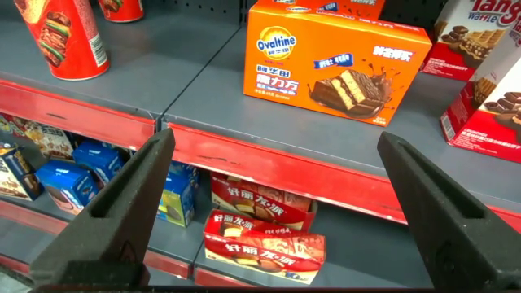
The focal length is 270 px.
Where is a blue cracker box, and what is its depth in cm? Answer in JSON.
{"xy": [67, 180], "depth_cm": 55.5}
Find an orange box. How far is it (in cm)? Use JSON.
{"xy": [334, 62], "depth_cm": 28.4}
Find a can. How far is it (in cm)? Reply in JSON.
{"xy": [60, 21], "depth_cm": 28.2}
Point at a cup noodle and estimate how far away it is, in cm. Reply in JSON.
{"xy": [482, 117], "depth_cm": 28.5}
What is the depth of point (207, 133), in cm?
28.6
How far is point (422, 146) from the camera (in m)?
0.31
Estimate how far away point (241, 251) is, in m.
0.55
